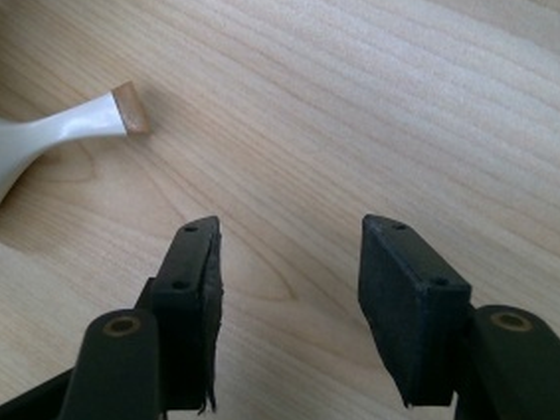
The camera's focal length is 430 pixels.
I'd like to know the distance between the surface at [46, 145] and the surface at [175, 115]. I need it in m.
about 0.04 metres

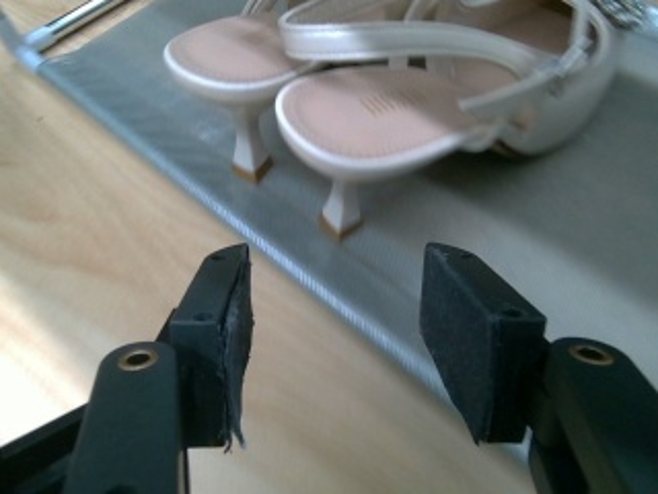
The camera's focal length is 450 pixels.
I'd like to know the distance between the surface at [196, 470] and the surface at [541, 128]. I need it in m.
about 0.20 metres

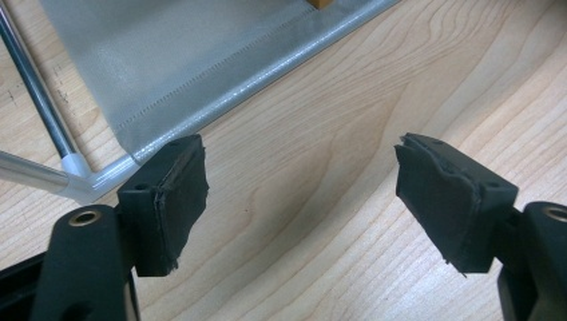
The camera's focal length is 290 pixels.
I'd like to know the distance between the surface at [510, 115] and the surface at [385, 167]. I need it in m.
about 0.08 metres

